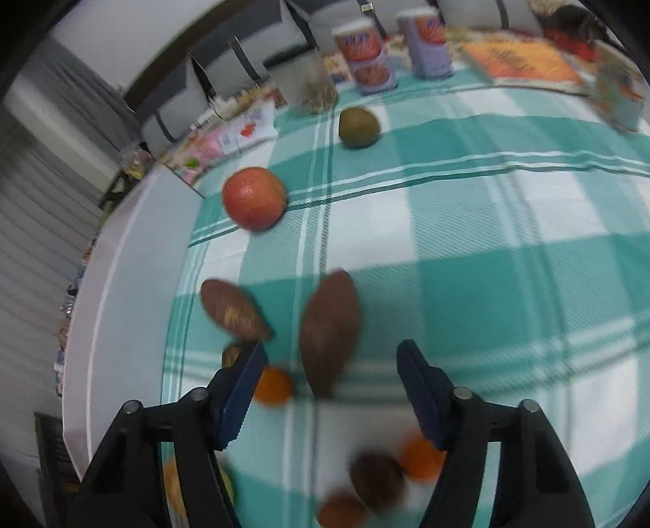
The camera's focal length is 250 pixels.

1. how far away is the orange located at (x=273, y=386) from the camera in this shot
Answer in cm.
16.3 cm
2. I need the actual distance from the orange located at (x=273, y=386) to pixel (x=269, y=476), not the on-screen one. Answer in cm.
8.4 cm
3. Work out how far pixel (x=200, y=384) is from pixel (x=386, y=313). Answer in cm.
19.6 cm
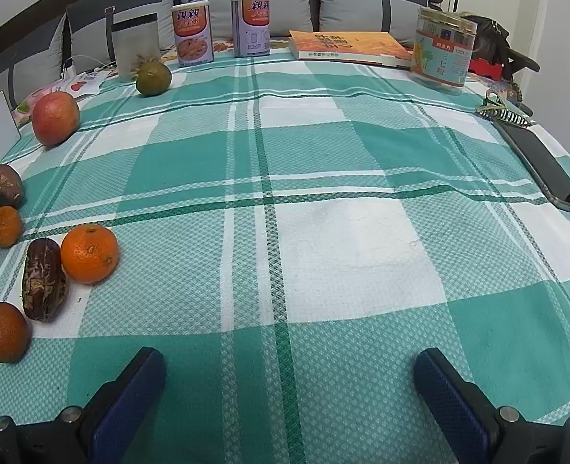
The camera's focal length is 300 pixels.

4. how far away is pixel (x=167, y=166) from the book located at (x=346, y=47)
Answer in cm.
39.6 cm
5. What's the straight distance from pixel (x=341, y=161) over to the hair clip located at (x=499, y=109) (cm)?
28.8 cm
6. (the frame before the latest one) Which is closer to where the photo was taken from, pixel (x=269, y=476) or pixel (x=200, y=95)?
pixel (x=269, y=476)
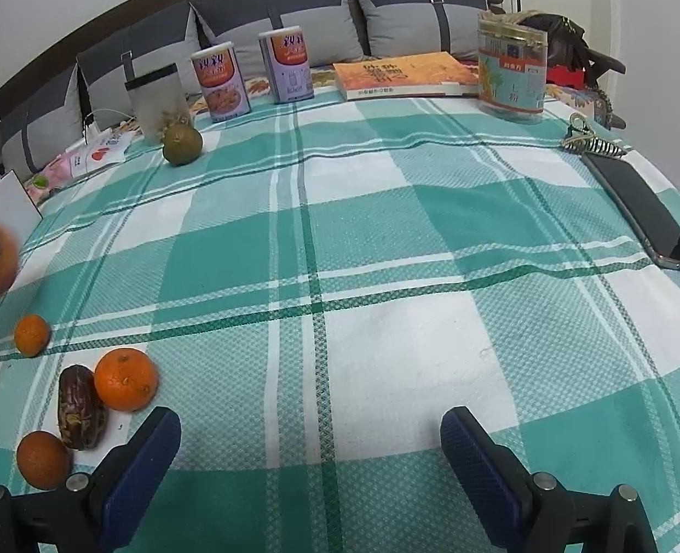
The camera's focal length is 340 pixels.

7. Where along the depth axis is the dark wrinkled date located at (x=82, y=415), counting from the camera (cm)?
11.0 cm
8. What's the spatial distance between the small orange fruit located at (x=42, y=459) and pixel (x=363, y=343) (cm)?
17.0 cm
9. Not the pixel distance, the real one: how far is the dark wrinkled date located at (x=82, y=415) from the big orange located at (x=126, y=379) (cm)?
2.9 cm
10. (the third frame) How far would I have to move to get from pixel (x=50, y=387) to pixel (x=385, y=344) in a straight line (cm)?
20.9 cm
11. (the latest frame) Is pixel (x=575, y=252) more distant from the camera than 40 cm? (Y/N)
N
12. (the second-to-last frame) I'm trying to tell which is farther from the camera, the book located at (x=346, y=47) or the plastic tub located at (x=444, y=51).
the book
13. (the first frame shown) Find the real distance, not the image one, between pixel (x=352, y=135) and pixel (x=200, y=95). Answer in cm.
130.7 cm
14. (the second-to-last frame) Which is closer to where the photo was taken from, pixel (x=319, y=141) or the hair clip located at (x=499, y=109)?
pixel (x=319, y=141)
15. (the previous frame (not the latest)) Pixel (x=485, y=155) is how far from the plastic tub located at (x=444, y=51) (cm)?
20.9 cm
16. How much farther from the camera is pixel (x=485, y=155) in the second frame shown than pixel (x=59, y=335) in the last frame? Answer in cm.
4.5 cm
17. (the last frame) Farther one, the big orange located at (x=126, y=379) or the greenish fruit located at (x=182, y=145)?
the greenish fruit
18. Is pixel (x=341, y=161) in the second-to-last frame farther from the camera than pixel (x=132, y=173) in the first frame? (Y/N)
N
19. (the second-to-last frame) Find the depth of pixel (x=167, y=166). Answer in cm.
20.2 cm
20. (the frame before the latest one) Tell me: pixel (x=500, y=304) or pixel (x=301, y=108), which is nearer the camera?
pixel (x=500, y=304)
